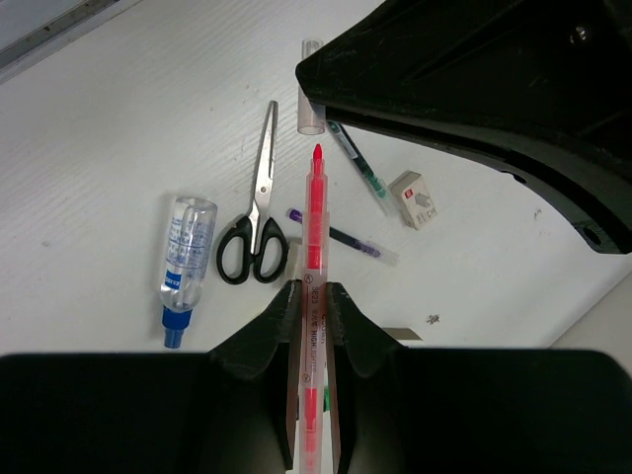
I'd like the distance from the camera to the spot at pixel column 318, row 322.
The camera is 14.7 cm from the spot at pixel column 318, row 322.
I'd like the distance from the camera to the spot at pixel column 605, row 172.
The camera is 9.4 cm from the spot at pixel column 605, row 172.
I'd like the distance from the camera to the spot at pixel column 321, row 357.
The camera is 15.0 cm from the spot at pixel column 321, row 357.
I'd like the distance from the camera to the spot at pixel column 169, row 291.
The camera is 30.0 cm from the spot at pixel column 169, row 291.
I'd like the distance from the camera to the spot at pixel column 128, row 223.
The camera is 29.2 cm from the spot at pixel column 128, row 223.
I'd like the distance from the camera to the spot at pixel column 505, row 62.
The camera is 10.7 cm from the spot at pixel column 505, row 62.
